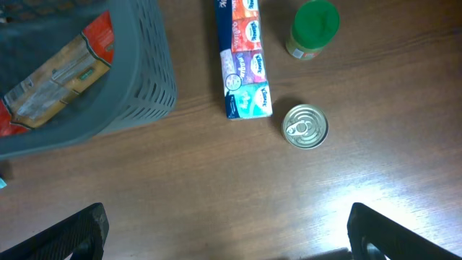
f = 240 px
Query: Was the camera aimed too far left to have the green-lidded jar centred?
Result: yes
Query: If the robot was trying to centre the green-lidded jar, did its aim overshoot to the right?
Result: no
